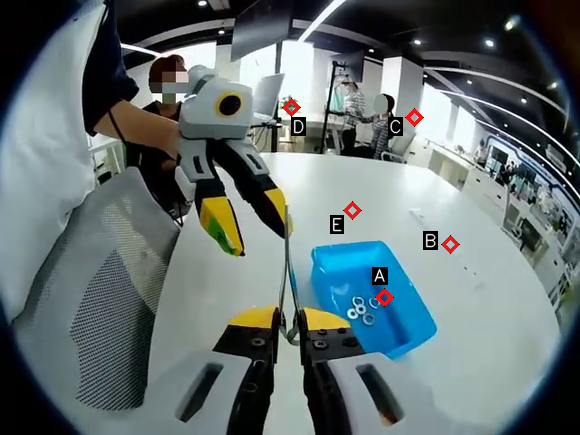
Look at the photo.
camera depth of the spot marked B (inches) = 14.2
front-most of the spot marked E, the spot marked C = spot marked E
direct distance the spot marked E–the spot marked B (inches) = 11.1
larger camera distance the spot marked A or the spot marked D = spot marked D
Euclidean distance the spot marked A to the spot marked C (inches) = 185.0
